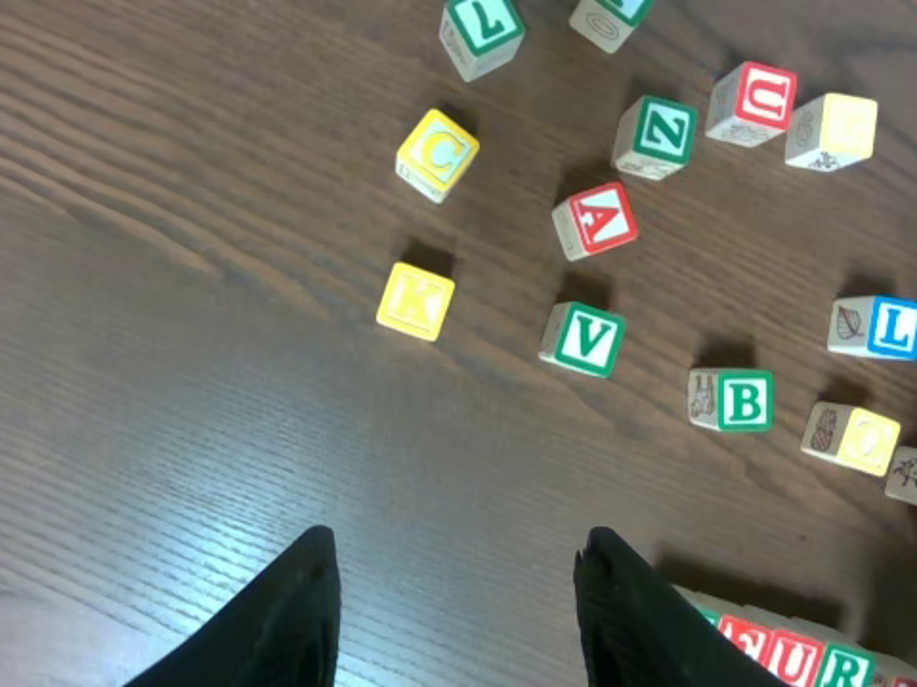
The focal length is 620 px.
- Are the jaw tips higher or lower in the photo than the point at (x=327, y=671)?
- higher
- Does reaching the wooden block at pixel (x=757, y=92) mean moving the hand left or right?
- right
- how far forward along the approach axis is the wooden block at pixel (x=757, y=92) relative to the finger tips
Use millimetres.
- 266 mm
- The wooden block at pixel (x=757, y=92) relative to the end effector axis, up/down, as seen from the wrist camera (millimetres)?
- up by 50 mm
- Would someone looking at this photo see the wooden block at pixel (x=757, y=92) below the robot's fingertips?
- no
